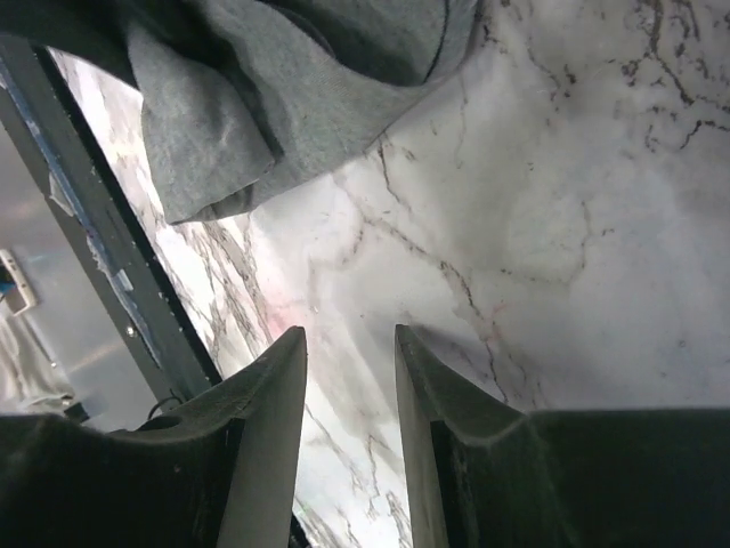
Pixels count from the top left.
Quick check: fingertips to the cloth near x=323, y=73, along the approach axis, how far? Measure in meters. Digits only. 0.030
